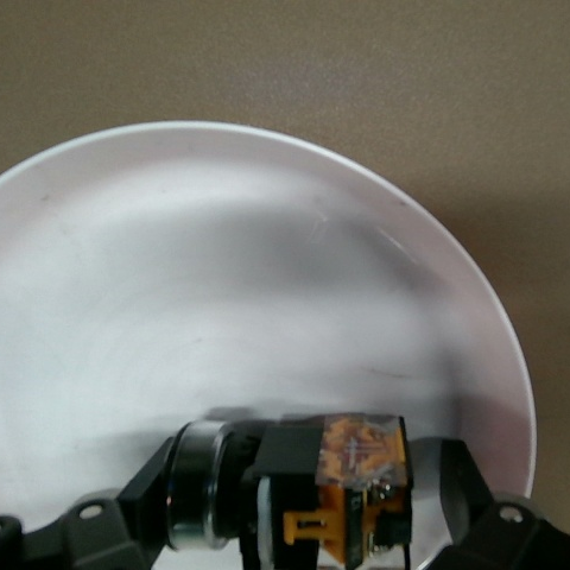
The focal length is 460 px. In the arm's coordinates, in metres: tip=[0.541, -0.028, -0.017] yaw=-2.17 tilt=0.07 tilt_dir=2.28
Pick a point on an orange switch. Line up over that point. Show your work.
Orange switch: at (354, 481)
Spot straight below the gripper: (320, 454)
Error right in the image ~ 0.013 m
Error up in the image ~ 0.021 m (as if seen from straight overhead; perspective puts the point's pixel below the landing spot)
Image right, in the arm's axes = (cos(yaw), sin(yaw)) = (cos(-2.17), sin(-2.17)) = (-0.564, -0.826)
Image up, in the arm's axes = (-sin(yaw), cos(yaw)) = (0.826, -0.564)
Move = error right * image right + error up * image up = 0.013 * (-0.564, -0.826) + 0.021 * (0.826, -0.564) = (0.010, -0.023) m
Goal = tip + move = (0.541, -0.028) + (0.010, -0.023) = (0.551, -0.051) m
Distance to move = sqrt(0.010**2 + (-0.023)**2) = 0.025 m
Lined up before the move (within 0.02 m)? 0.025 >= 0.02, so no
